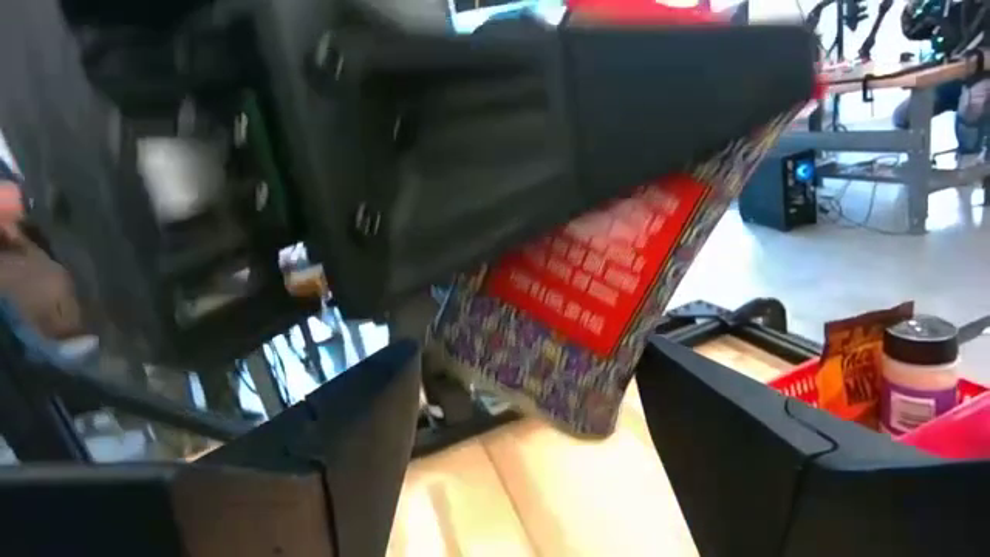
Q1. A laser rangefinder at the camera fires one pulse that strikes both the jar at 919,365 and the red label at 576,279. Does the reflection off the jar at 919,365 come back later?
[A] no [B] yes
A1. B

Q2. If this photo were turned upside down, would the red label at 576,279 show up to the left or right of the jar at 919,365?
[A] left [B] right
A2. B

Q3. Suppose the red label at 576,279 and the jar at 919,365 trade spots. Would the red label at 576,279 then be the one farther left in the image?
[A] no [B] yes
A3. A

